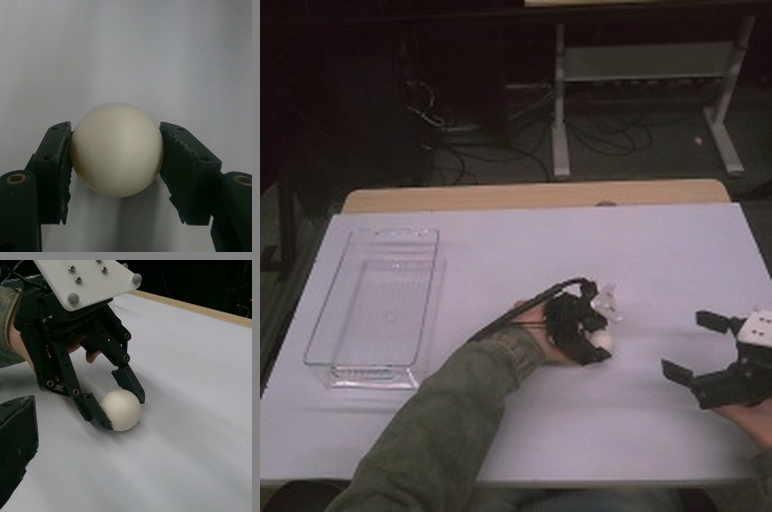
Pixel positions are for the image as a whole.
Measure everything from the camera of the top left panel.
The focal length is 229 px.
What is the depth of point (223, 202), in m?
0.06
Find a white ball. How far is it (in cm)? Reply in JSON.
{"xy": [117, 150], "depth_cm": 7.6}
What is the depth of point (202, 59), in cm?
13.5
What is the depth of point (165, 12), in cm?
14.6
